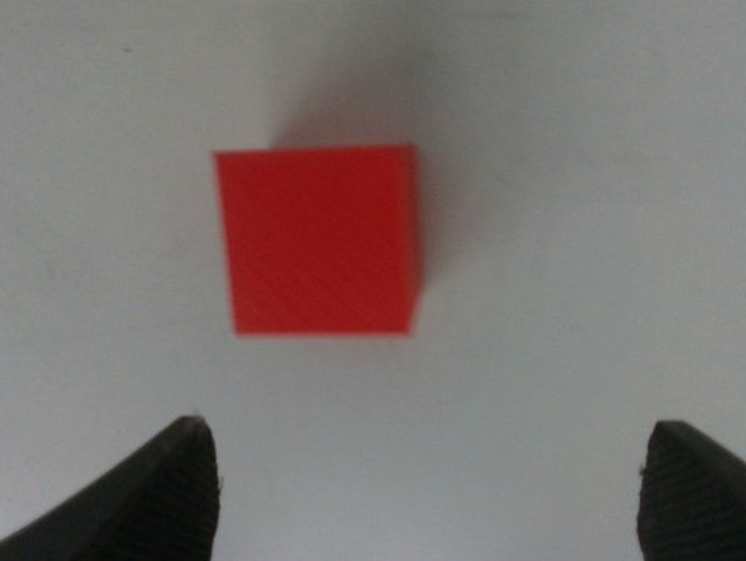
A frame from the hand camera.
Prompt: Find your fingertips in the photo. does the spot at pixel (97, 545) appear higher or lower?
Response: The spot at pixel (97, 545) is lower in the photo.

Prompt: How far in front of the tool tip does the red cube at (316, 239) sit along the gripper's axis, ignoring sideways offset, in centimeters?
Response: Looks like 7.1 cm.

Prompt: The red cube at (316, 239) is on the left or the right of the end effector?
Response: Easy: left.

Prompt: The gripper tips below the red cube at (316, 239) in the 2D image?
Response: Yes.

